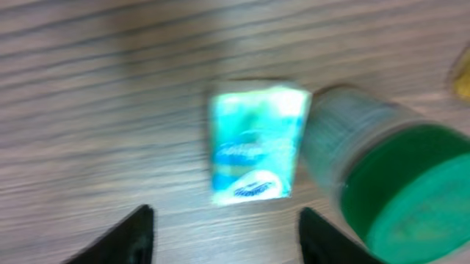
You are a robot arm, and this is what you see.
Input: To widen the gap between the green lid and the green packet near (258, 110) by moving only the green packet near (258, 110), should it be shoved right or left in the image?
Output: left
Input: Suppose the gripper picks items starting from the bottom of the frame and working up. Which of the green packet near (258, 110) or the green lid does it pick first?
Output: the green lid
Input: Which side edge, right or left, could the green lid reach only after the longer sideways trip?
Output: left
